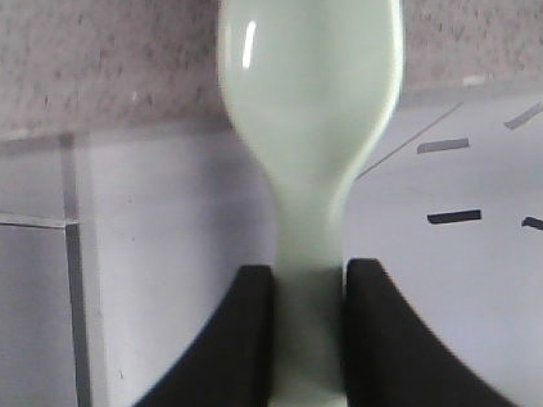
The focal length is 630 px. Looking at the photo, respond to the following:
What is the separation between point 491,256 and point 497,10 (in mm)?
758

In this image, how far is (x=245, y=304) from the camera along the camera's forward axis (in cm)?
10.1

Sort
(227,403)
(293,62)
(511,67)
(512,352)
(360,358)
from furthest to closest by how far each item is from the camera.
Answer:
(512,352)
(511,67)
(293,62)
(360,358)
(227,403)

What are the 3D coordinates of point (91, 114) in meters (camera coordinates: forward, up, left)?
(0.274, 0.038, 0.076)

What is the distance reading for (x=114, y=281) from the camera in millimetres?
1022

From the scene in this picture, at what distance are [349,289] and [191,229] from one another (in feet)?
3.046

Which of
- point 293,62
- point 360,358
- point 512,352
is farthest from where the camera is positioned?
point 512,352

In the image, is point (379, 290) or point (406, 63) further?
point (406, 63)

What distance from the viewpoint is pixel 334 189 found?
0.122 metres

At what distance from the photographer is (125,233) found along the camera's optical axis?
1020mm

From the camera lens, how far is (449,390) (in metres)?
0.078

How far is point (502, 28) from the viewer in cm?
26.7

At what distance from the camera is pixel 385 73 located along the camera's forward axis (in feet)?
0.416

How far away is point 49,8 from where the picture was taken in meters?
0.275

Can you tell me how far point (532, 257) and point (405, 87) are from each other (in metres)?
0.787

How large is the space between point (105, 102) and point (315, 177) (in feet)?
0.572

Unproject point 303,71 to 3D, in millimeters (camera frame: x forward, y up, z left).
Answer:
(126, 27, -6)

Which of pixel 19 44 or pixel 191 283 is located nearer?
pixel 19 44

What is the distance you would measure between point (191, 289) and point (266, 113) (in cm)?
91.5

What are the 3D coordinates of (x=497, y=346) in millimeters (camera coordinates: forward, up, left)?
(979, -216, -343)

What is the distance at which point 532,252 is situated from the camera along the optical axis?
3.168 feet

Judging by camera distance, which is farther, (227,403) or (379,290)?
(379,290)

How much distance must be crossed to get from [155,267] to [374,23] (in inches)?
36.64
